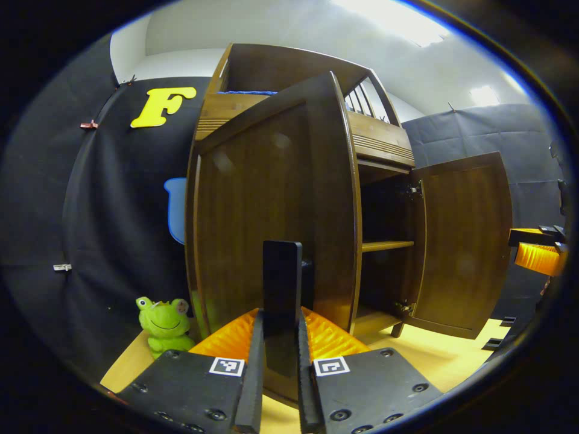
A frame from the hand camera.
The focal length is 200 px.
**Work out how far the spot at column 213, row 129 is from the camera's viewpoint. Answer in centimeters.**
31.7

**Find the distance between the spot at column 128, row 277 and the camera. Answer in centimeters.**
56.1

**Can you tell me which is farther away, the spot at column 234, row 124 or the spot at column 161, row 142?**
spot at column 161, row 142

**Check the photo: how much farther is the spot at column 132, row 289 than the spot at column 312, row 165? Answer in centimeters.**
40.4

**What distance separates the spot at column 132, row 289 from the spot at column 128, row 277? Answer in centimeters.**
6.3

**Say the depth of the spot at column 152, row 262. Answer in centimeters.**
62.4

